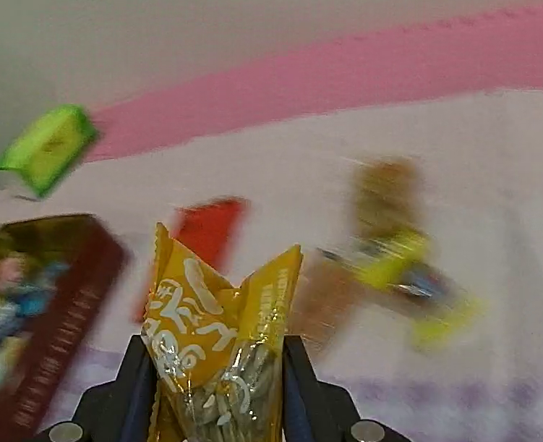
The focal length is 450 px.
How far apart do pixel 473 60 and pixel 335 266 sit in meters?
0.262

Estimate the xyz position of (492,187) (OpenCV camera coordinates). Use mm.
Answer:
(147, -23, 269)

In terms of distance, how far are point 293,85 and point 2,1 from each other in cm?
45.9

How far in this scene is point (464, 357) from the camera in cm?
20.3

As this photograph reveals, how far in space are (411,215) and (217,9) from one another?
0.374 metres

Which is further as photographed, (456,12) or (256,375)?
(456,12)

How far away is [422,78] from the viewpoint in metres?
0.382

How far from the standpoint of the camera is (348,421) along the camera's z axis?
0.081 m

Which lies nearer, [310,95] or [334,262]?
[334,262]

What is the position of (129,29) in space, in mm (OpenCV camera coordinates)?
(-183, -259, 536)

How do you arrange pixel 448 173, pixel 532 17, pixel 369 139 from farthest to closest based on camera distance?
pixel 532 17
pixel 369 139
pixel 448 173

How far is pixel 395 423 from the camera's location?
0.636ft

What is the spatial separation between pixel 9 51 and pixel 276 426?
0.724 meters

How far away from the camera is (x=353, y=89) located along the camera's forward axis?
0.412m

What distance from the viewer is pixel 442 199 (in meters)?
0.279

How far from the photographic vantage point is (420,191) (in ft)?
0.960

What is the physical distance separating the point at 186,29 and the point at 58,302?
385mm

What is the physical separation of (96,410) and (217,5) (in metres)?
0.509

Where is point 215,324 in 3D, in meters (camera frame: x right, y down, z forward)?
(-0.013, 0.025, 0.105)

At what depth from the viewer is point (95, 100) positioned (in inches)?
25.27

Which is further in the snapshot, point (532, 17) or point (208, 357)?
point (532, 17)

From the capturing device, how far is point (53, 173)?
53.7 centimetres

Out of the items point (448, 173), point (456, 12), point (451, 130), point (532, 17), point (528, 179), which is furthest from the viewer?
point (456, 12)
